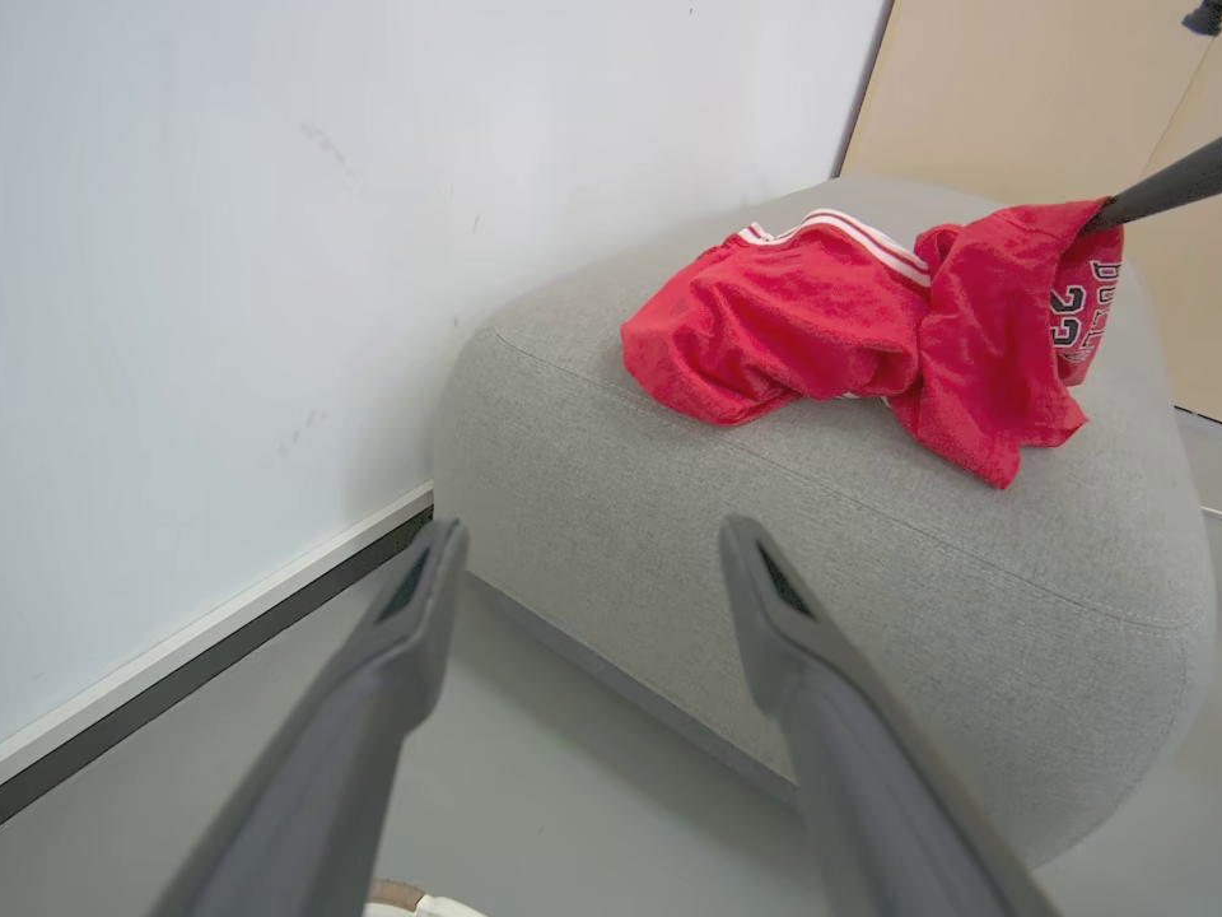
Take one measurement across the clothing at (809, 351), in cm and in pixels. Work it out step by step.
Actual size ≈ 28.7 cm
Endpoints: (623, 358), (1099, 342)
Apparent size = √((1099 - 623)² + (358 - 342)²) = 476 px
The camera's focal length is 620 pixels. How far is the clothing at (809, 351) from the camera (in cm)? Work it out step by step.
Depth = focal length × actual size / apparent size = 620 × 28.7 / 476 = 37.4 cm
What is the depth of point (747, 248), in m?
0.445
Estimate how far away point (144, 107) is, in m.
0.350
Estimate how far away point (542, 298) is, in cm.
51.5
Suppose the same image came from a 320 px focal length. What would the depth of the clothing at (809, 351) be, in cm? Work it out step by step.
Depth = focal length × actual size / apparent size = 320 × 28.7 / 476 = 19.3 cm
